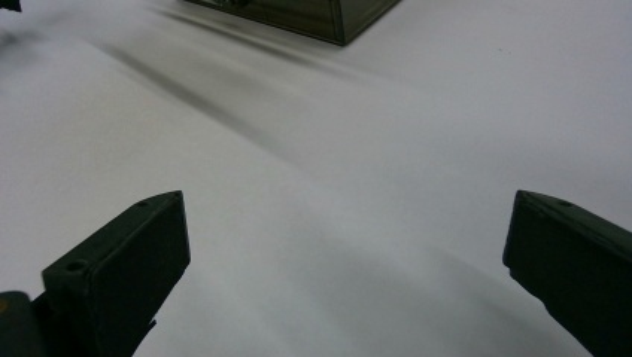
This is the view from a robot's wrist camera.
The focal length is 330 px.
Query: Tell me the distance from the viewpoint to the box near (328, 18). (Unit: inches) A rough figure will do.
Result: ~8 in
Query: For this image, determine the depth of the spot at pixel (124, 107). (Unit: inches) A rough figure will do.
Result: ~9 in
Query: Has the spot at pixel (164, 173) got more than 4.4 in of space between it and the camera? (Y/N)
Result: Y
